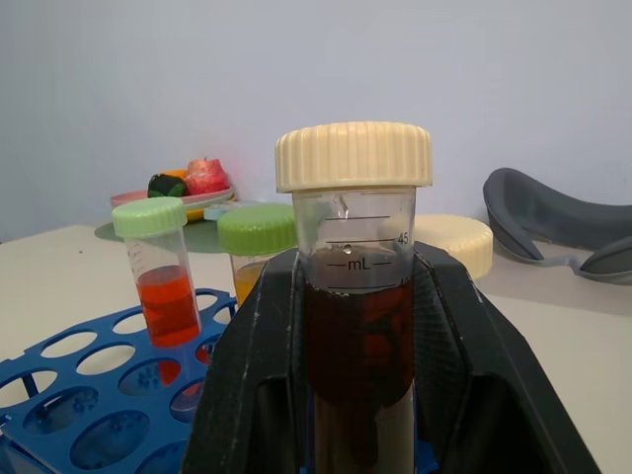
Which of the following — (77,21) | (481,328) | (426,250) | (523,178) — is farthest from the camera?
(77,21)

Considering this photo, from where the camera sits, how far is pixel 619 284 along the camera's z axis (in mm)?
376

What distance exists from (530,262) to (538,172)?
0.126m

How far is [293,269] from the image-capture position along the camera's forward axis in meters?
0.082

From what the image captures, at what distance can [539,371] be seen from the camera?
0.199ft

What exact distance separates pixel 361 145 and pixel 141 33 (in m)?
0.866

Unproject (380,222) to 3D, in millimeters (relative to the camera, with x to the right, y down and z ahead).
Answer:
(14, -3, 75)

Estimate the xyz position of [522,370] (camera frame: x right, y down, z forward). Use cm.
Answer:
(3.3, 2.1, 5.9)

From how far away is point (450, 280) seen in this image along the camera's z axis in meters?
0.073

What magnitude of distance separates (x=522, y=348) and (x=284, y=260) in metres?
0.048

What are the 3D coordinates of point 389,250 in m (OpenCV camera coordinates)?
(0.016, 0.003, 0.077)

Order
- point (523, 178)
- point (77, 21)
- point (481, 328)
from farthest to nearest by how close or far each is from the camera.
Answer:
1. point (77, 21)
2. point (523, 178)
3. point (481, 328)

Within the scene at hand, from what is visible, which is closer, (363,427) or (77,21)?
(363,427)

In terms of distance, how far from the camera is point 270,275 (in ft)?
0.258

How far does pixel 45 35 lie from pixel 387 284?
1.060 m

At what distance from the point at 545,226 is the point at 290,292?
1.715ft

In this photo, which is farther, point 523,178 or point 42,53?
point 42,53

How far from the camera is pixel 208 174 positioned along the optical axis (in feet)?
2.465

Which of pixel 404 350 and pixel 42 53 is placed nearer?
pixel 404 350

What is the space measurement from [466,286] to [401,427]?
3.9 centimetres

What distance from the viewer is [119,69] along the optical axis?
0.796 m

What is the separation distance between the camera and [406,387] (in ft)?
0.282

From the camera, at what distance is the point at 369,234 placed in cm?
7.5
